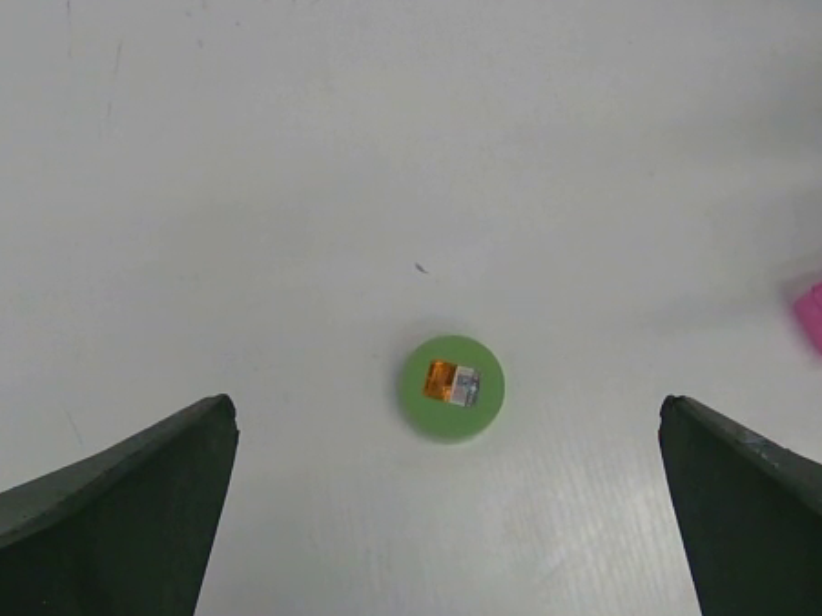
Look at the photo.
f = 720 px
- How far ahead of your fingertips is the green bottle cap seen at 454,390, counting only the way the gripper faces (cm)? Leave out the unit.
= 10.4
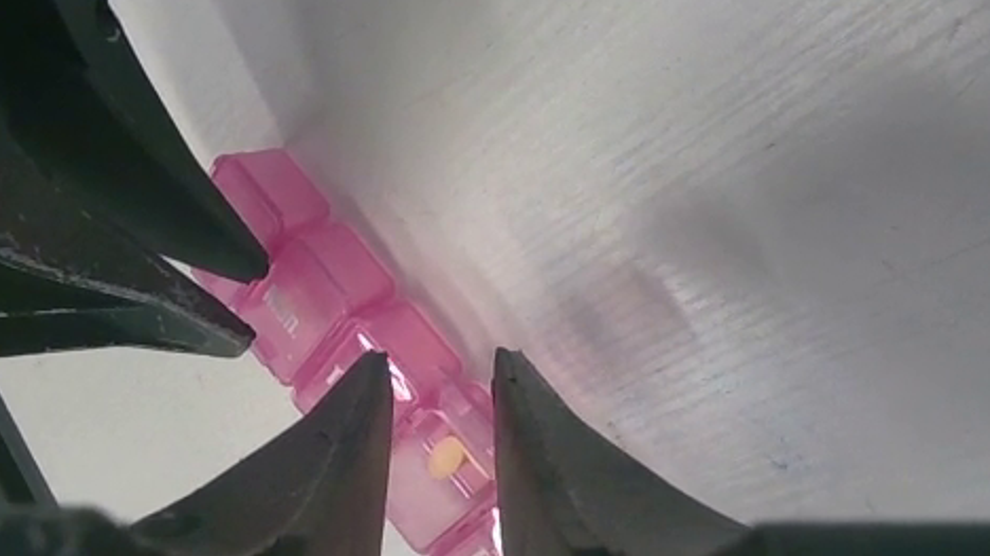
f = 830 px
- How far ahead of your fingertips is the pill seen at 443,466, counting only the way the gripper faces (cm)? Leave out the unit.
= 1.4
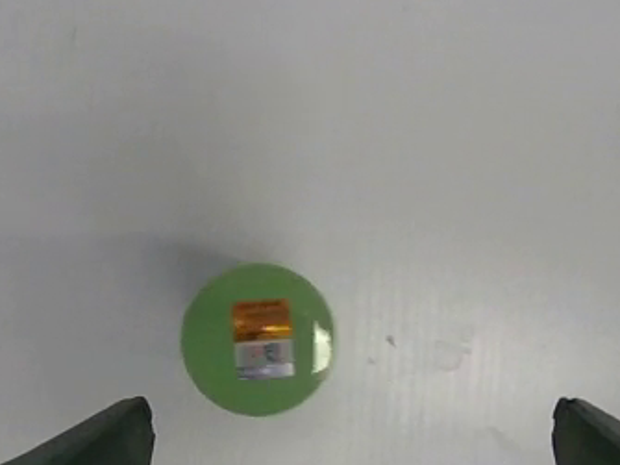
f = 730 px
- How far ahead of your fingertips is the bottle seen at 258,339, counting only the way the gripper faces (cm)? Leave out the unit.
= 6.1
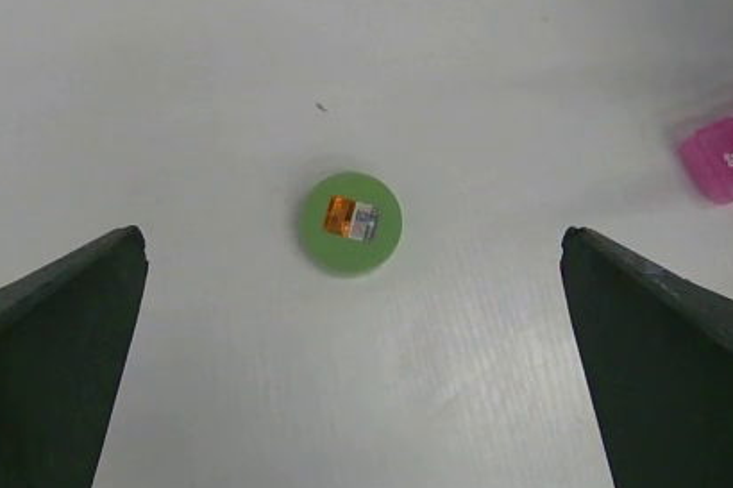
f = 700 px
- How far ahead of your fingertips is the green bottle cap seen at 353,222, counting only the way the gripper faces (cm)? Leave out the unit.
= 10.7
